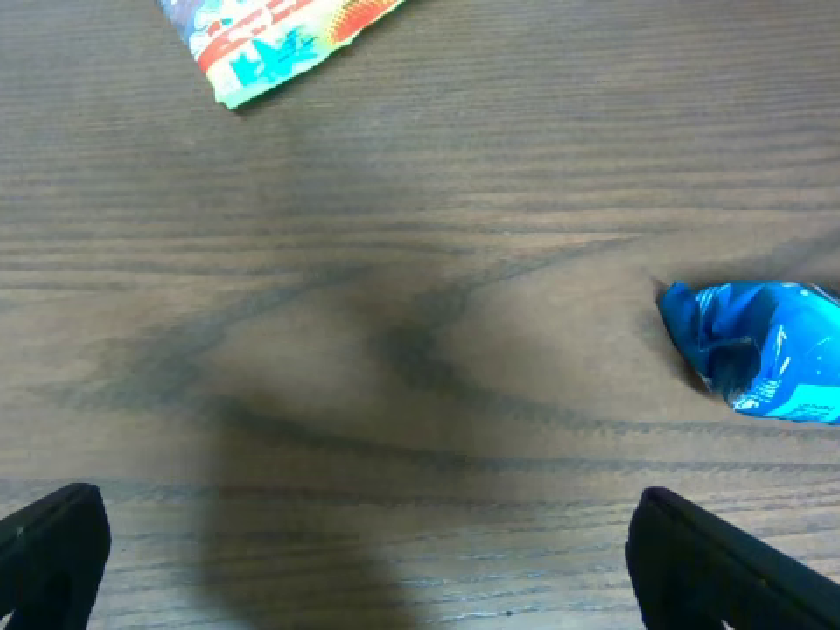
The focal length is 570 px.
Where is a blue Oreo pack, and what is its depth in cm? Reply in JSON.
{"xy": [800, 349], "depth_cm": 16.3}
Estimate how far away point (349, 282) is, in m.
0.22
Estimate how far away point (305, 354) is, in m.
0.21
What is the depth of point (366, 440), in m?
0.20
